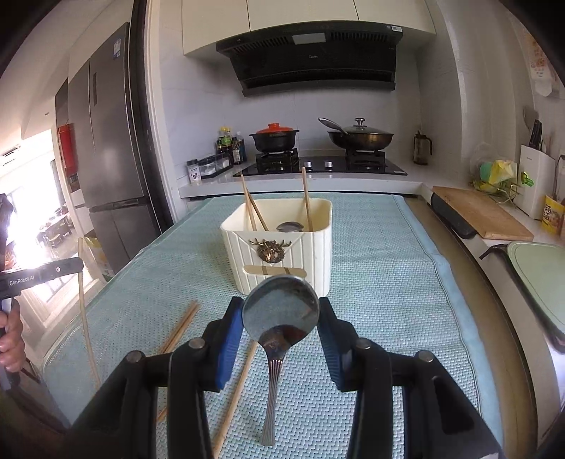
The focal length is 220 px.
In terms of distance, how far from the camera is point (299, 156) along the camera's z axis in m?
1.231

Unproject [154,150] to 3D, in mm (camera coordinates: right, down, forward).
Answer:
(-541, -407, 770)

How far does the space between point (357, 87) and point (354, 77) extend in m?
0.105

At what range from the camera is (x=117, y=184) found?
0.941 metres

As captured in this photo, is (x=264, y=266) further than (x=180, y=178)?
No

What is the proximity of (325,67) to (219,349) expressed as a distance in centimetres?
127.0

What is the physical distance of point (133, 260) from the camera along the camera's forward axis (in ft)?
1.671

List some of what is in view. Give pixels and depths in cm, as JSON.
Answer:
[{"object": "cream holder", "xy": [278, 254], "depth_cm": 29.8}]

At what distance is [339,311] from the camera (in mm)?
306

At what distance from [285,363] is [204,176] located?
96.8 centimetres

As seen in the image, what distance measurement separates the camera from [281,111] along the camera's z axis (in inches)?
45.19

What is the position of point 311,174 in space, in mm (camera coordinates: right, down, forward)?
(128, -272, 810)

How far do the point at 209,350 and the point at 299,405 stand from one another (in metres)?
0.193

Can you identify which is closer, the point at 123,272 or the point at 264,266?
the point at 264,266

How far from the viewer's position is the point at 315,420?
0.174m

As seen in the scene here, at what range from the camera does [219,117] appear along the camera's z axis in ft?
3.923

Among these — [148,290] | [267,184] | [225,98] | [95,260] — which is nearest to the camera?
[148,290]

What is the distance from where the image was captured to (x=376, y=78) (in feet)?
2.747
